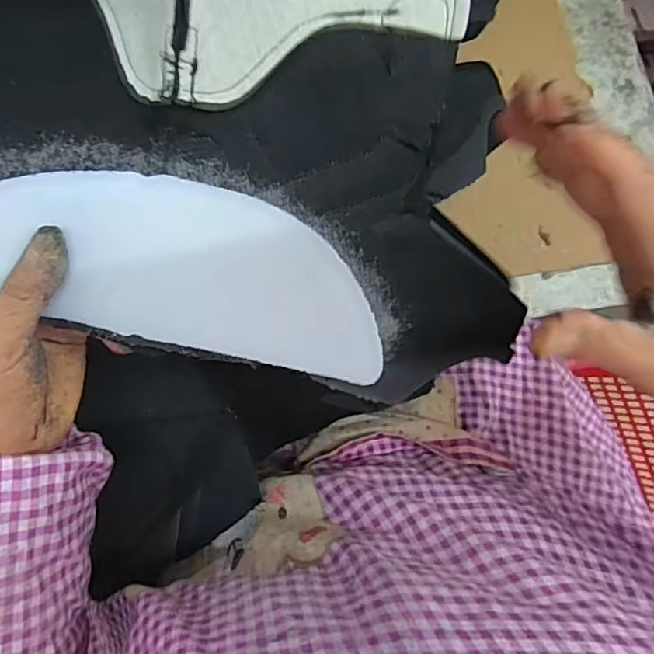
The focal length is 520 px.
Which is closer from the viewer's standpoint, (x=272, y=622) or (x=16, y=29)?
(x=16, y=29)

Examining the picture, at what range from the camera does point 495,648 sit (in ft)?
0.797

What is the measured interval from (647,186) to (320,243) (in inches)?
5.12

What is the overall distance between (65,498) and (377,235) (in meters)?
0.201

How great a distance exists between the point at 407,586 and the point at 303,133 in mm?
212

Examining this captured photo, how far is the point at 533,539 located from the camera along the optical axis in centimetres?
34.9

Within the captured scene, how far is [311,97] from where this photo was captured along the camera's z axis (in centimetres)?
23.5

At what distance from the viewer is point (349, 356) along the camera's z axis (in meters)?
0.197

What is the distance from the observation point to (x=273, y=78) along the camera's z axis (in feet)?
0.739

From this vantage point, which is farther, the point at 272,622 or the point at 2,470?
the point at 272,622

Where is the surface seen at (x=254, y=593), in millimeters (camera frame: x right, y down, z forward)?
(-40, 128, 279)

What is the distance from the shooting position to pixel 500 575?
0.293 metres

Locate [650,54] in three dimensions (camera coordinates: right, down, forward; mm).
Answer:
(718, -640, 1292)

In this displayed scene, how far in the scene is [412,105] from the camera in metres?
0.252

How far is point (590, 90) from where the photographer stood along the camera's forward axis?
0.467 metres

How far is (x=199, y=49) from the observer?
0.701ft

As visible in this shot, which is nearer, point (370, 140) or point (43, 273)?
point (43, 273)

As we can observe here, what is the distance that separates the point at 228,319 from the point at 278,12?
0.451 ft

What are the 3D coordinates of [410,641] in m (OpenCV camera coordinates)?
(0.028, 0.120, 0.240)

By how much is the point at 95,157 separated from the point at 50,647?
0.236 m

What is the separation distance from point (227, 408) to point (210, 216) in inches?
7.04
